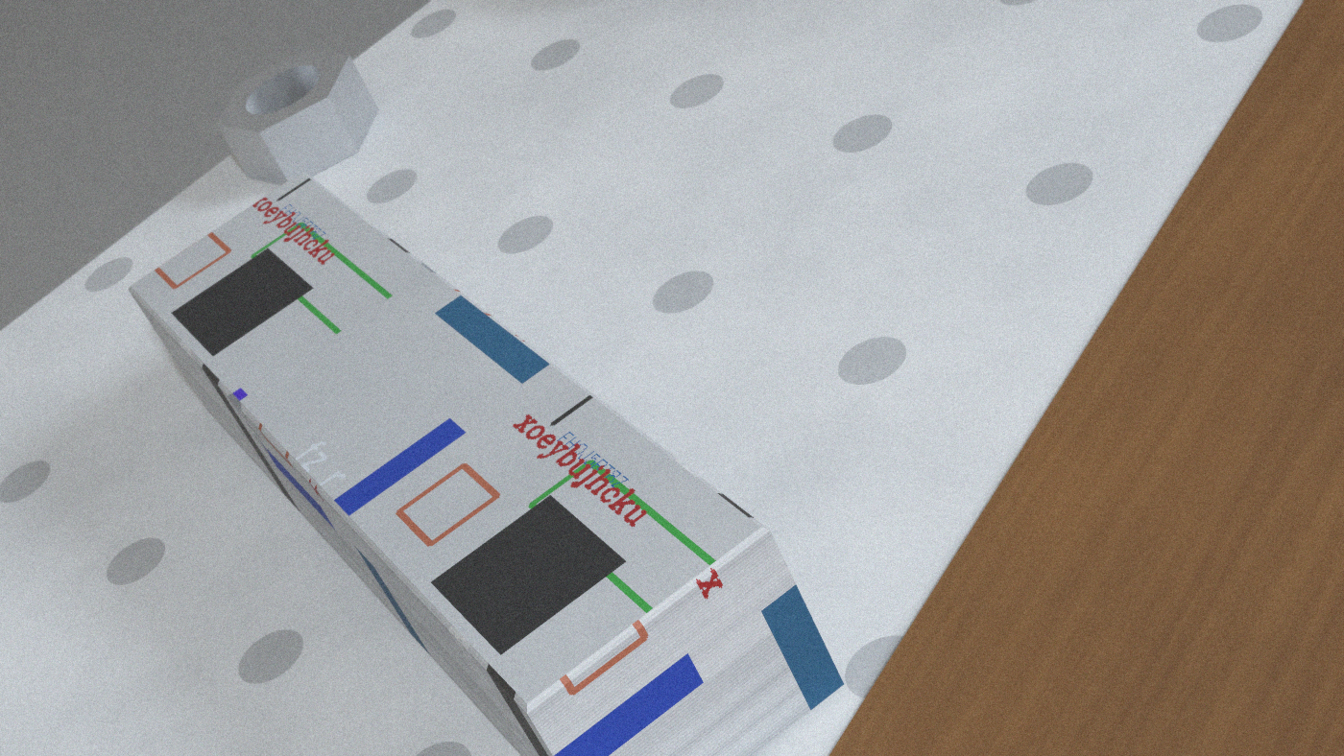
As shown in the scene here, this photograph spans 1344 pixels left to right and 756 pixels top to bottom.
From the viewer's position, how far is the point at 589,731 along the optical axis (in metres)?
0.323

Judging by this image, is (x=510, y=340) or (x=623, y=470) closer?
(x=623, y=470)

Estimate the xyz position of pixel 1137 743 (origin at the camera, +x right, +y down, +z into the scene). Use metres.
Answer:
(0.066, 0.052, 0.314)

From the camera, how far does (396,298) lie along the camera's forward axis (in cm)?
41.5

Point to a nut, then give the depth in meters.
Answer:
(299, 116), 0.538 meters

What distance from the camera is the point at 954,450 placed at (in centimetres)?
37.9

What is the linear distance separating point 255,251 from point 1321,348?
21.0cm

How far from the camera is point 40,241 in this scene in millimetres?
2590

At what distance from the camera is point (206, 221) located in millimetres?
550

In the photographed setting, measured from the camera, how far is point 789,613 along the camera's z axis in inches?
13.15

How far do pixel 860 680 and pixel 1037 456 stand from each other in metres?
0.051

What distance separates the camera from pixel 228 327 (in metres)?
0.430

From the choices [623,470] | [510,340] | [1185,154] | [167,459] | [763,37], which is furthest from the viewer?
[763,37]

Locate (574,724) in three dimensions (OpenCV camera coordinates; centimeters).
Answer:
(-1.4, 5.0, 32.1)

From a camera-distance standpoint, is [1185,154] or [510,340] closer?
[510,340]

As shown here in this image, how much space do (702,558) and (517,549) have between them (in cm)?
3.3

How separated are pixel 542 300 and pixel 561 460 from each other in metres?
0.111

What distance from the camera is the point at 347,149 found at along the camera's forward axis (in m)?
0.546
